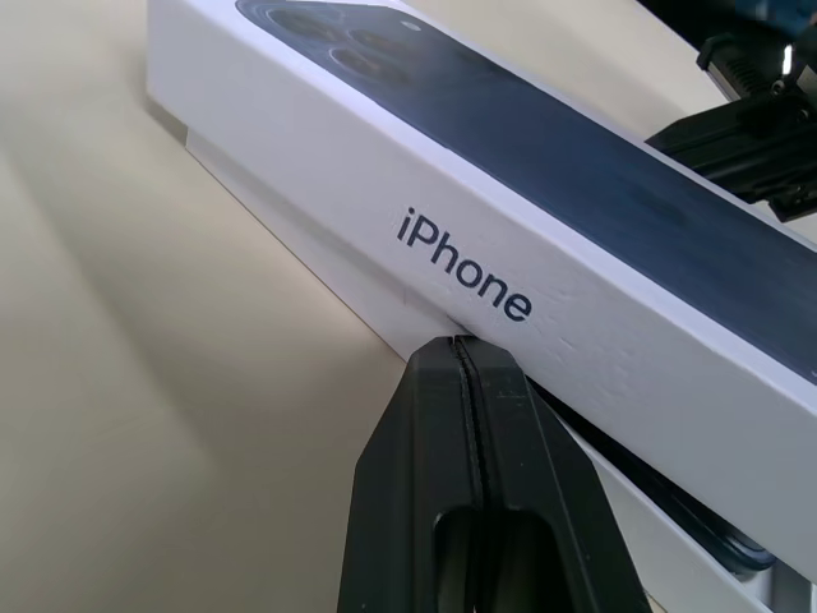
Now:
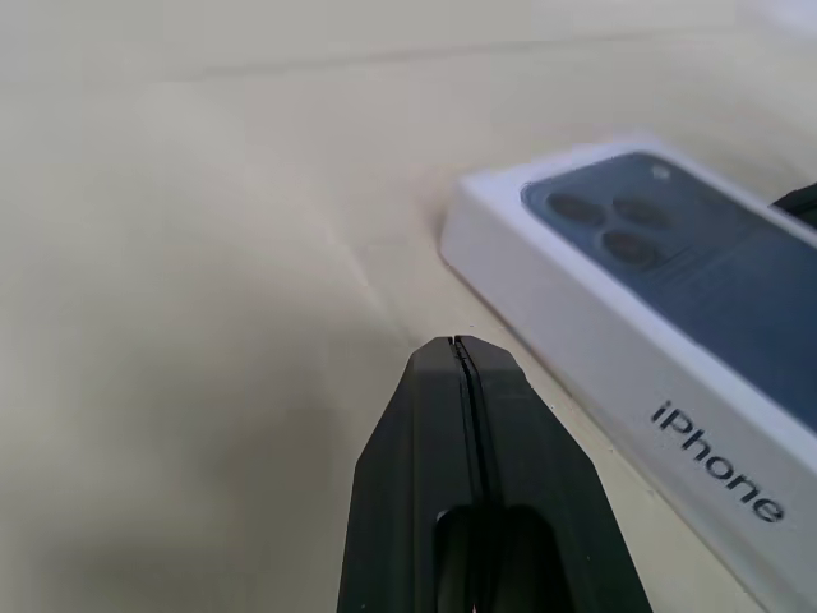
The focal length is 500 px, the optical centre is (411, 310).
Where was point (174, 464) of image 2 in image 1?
out of view
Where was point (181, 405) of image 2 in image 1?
out of view
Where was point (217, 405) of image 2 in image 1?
out of view
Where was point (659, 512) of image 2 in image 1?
hidden
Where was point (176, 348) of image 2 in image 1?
out of view
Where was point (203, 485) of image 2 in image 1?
out of view
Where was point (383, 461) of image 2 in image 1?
on the gripper
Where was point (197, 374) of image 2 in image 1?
out of view
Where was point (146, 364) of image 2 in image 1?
out of view
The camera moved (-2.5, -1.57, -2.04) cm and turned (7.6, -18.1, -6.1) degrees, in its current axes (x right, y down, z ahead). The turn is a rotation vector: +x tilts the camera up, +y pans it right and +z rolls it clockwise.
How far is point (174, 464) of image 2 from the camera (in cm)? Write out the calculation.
Same point in image 1: out of view, so can't triangulate
Estimated depth: about 9.6 cm
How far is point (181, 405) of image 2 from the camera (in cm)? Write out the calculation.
Same point in image 1: out of view, so can't triangulate
Estimated depth: about 10.3 cm
